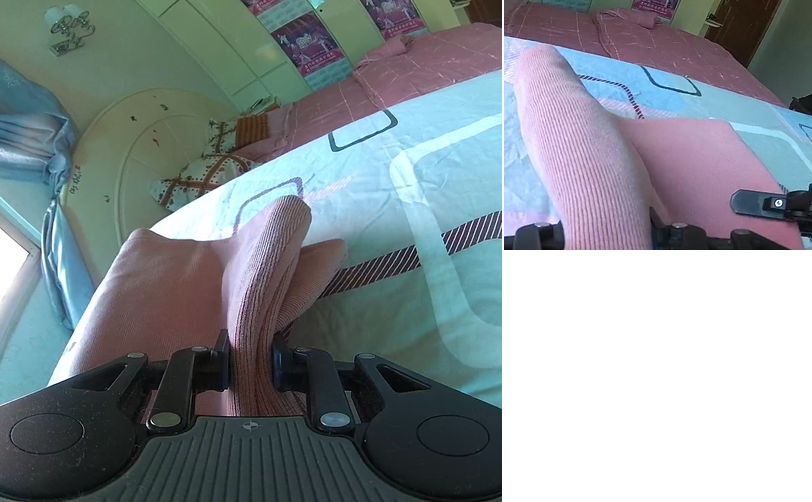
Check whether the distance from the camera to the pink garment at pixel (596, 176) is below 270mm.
yep
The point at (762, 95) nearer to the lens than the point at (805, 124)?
nope
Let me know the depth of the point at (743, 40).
roughly 3461mm
